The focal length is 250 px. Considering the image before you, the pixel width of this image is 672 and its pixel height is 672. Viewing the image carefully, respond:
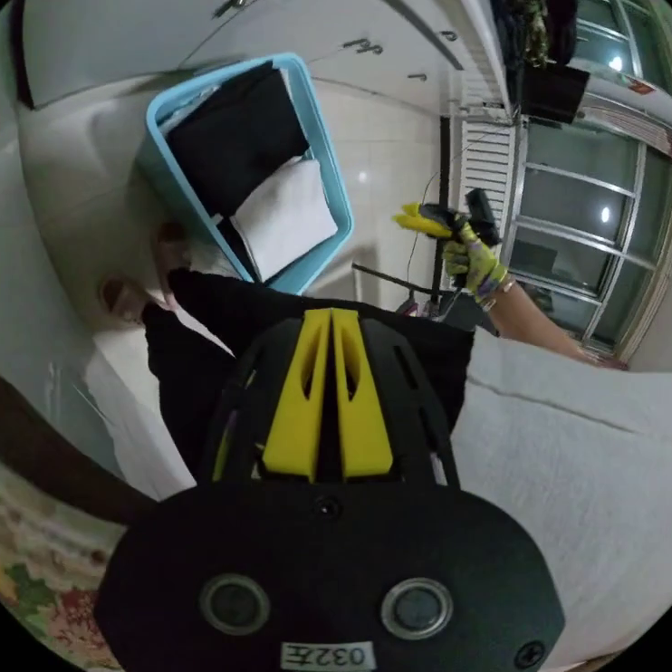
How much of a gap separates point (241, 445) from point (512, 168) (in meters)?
3.14

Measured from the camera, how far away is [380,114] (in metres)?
1.40

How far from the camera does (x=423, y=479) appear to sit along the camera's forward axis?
6.0cm

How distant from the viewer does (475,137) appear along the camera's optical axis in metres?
1.93

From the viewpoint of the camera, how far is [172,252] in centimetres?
74.4

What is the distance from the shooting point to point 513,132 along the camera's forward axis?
164.7 cm

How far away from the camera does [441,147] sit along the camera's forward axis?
2.22 meters

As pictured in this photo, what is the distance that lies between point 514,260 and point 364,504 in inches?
140.27

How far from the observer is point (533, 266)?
2526 millimetres

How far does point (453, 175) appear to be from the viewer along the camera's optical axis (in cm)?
234.4

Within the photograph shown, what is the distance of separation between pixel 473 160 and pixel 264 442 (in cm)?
317.0

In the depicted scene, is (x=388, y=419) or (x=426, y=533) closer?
(x=426, y=533)

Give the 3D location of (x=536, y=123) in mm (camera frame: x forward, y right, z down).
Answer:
(1529, 2113, -2157)

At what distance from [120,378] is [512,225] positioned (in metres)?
3.50

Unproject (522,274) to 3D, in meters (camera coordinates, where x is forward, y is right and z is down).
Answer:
(2.658, 2.369, -0.730)

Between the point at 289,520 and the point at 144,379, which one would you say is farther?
the point at 144,379

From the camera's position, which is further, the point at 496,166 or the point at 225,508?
the point at 496,166

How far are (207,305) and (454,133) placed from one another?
3.04 meters

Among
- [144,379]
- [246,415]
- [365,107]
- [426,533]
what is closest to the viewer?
[426,533]

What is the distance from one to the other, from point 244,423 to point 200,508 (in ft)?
0.10

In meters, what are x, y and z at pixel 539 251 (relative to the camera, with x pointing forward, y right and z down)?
(2.378, 2.468, -0.970)

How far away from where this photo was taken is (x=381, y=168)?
1.67 m

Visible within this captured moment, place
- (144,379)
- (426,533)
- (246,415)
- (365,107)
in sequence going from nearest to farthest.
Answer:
1. (426,533)
2. (246,415)
3. (144,379)
4. (365,107)
